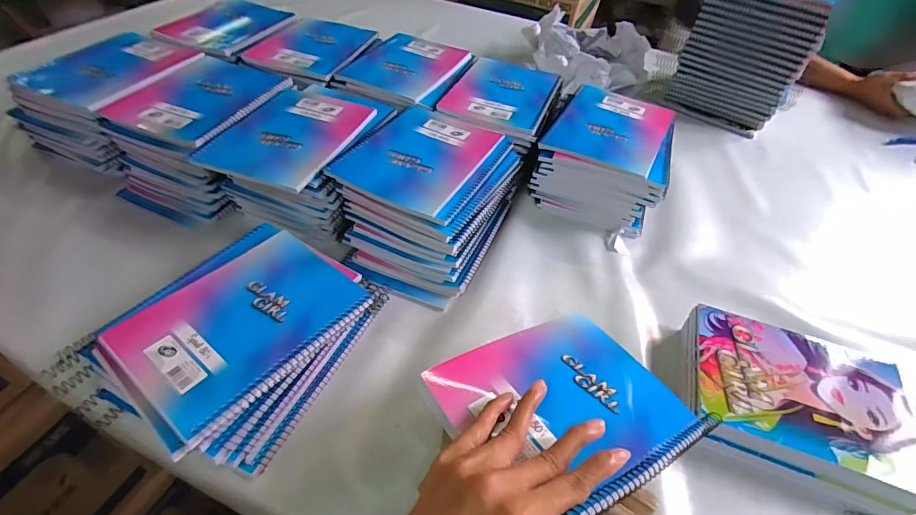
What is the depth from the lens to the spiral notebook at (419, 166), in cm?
54.3
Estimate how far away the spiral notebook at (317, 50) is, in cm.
72.7
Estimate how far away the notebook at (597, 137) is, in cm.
62.3
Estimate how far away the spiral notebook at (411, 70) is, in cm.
71.5
